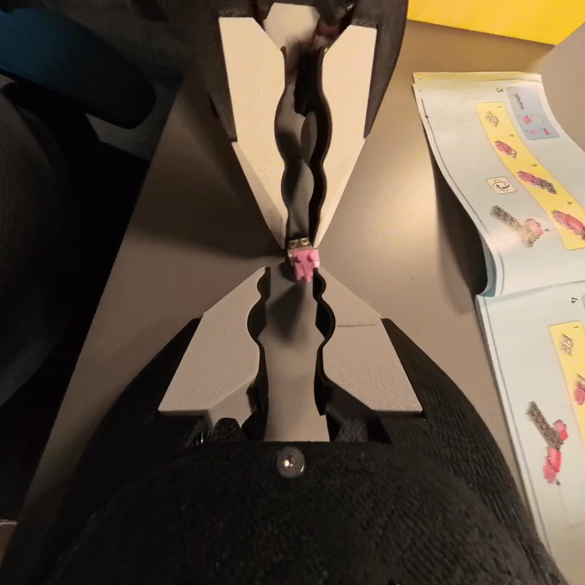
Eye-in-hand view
I'd like the distance from the camera to the surface at (146,268).

Close to 14.8 cm.

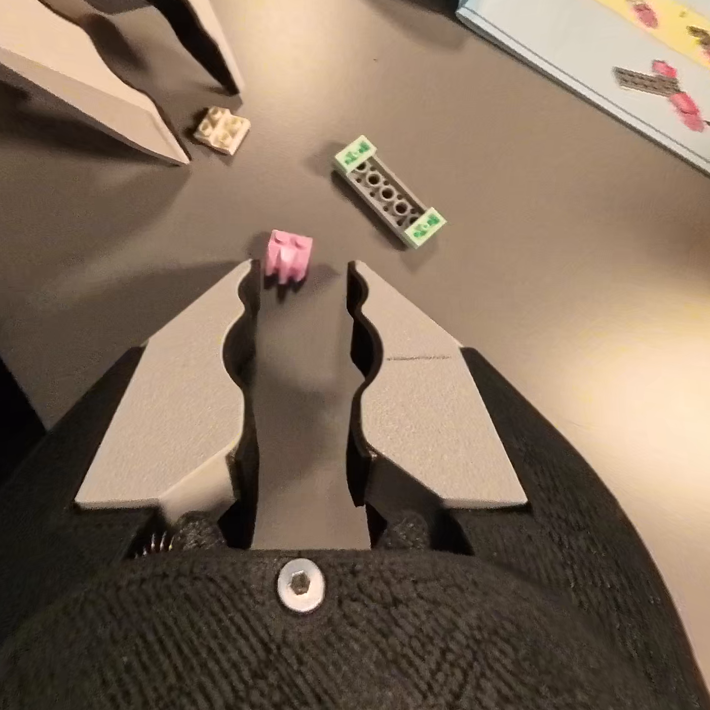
I'd like the distance from the camera to the surface at (25,452).

Close to 21.7 cm.

